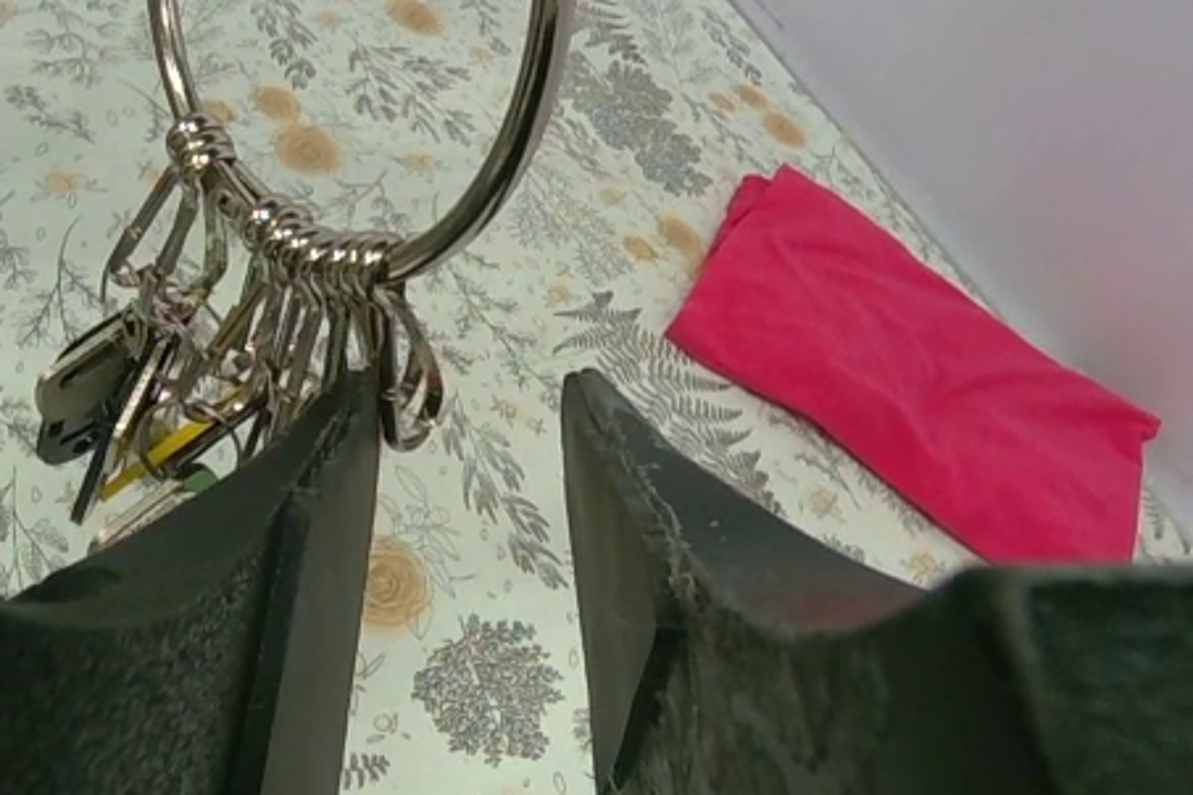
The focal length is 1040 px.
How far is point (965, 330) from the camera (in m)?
0.679
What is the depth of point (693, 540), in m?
0.085
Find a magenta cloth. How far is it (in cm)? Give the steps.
Pixel: (812, 309)
Edges: (715, 242), (1133, 530)
Size in the image = sqrt((1133 - 715)^2 + (530 - 242)^2) = 508 px
Physical size: about 29.3 cm
Distance from the camera = focal length * physical size / size in the image = 1040 * 29.3 / 508 = 60.0 cm
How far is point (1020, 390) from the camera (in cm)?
65.0
